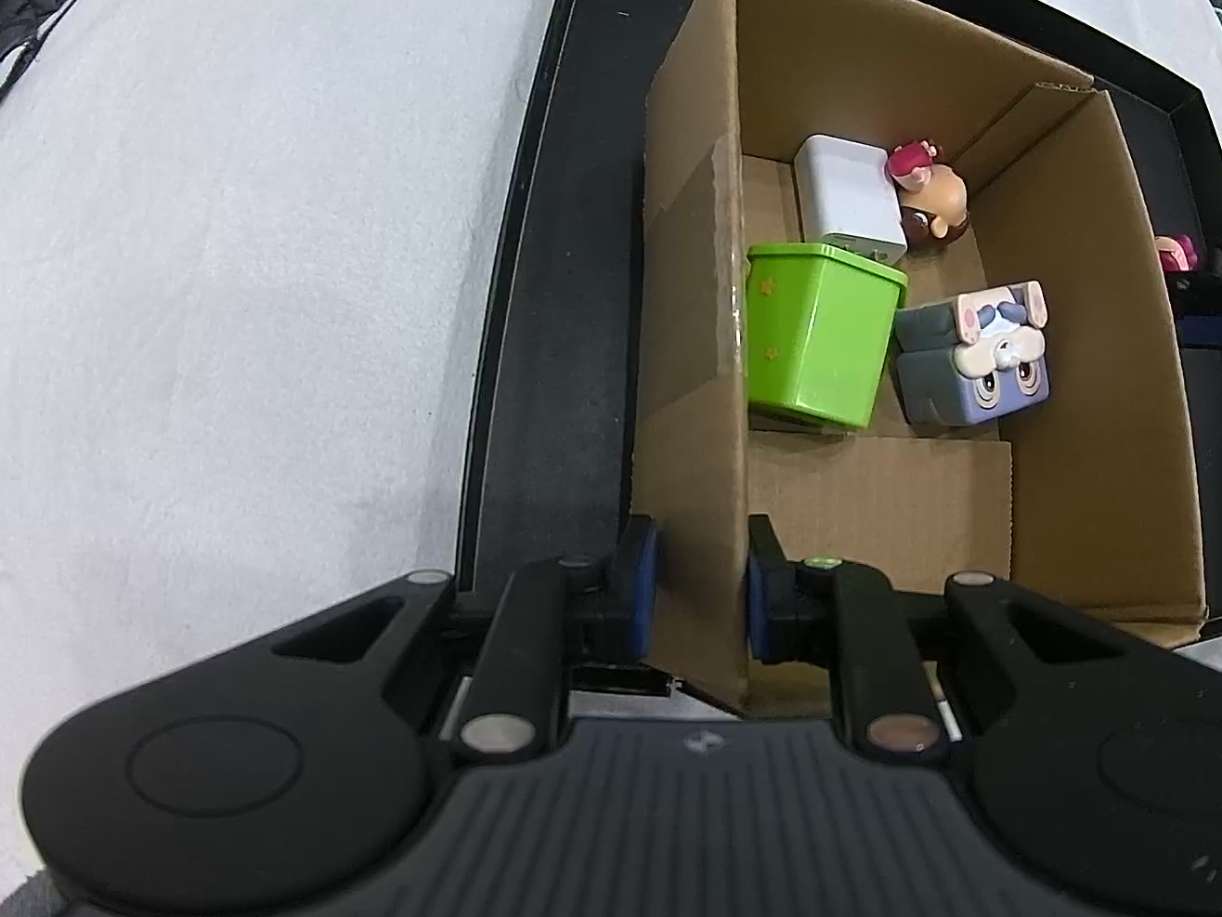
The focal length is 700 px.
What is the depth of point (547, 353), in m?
0.238
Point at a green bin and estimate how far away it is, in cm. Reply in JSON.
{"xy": [819, 306], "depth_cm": 20.0}
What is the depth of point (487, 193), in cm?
24.9
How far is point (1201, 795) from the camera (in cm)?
4.1
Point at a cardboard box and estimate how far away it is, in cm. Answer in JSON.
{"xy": [1077, 494], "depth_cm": 22.5}
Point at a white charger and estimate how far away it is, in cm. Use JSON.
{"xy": [845, 192], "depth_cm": 25.0}
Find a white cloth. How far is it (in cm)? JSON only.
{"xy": [236, 197], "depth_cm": 22.4}
